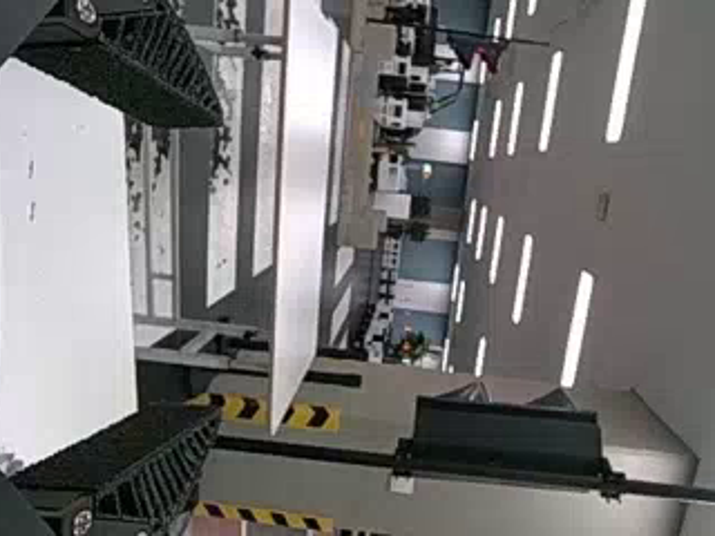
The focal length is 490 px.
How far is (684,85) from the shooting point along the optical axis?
2.892m

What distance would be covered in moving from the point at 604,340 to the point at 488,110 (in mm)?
8343

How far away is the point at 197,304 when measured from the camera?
262.2 cm

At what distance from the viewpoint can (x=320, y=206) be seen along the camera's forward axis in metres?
1.713

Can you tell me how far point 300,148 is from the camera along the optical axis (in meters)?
1.361

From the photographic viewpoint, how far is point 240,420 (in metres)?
2.690

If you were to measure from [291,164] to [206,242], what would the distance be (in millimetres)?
1491

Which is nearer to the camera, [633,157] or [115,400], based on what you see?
[115,400]

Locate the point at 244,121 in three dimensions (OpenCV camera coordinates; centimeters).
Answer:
(-66.5, -87.6, 296.1)

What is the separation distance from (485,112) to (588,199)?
23.269 ft

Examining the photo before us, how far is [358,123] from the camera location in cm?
693.2

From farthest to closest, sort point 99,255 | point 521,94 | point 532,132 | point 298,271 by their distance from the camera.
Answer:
point 521,94 > point 532,132 > point 298,271 > point 99,255

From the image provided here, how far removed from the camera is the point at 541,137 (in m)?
6.325

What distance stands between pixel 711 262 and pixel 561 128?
3621 millimetres

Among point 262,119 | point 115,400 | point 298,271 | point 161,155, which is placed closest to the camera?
point 115,400

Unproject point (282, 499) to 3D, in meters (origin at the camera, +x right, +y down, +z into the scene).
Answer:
(-0.408, 1.284, 2.728)

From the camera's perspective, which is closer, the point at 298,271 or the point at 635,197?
the point at 298,271

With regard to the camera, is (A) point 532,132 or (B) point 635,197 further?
(A) point 532,132

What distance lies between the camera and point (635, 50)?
3669mm

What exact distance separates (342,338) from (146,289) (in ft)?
23.260

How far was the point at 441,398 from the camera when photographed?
1.868 m

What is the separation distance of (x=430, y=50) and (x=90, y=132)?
993.5 centimetres

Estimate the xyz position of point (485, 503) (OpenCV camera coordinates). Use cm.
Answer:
(70.3, 128.9, 258.3)
